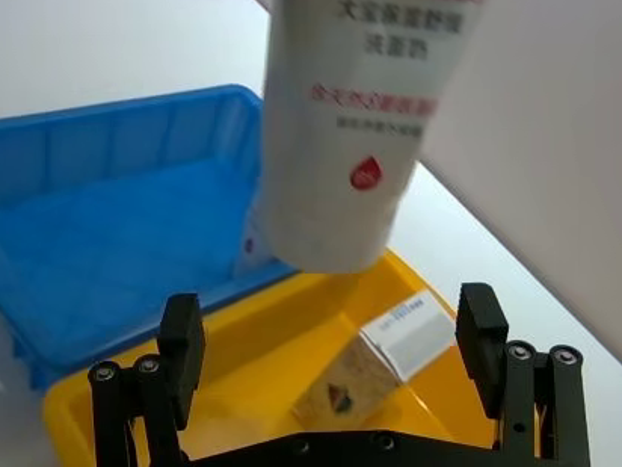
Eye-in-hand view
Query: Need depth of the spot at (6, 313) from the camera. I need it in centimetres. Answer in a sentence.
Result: The range from the camera to the spot at (6, 313) is 29 cm.
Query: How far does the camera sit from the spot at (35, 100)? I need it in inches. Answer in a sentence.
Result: The spot at (35, 100) is at a depth of 20 in.
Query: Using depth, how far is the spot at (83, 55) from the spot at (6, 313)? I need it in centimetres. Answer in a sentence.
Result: The estimated distance from the spot at (6, 313) to the spot at (83, 55) is 36 cm.
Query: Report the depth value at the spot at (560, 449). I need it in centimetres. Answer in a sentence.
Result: In this image, the depth of the spot at (560, 449) is roughly 13 cm.
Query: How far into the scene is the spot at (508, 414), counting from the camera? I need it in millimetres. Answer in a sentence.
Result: The spot at (508, 414) is at a depth of 138 mm.
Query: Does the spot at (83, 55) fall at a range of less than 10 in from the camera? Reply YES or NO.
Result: NO
